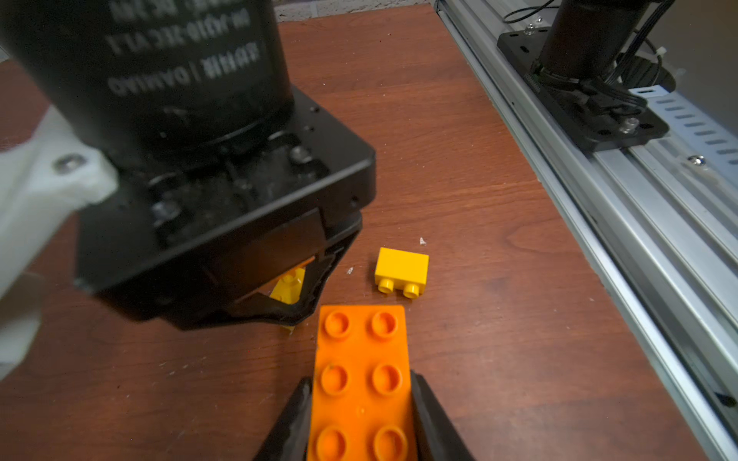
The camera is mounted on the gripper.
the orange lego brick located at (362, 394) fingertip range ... 1.8cm
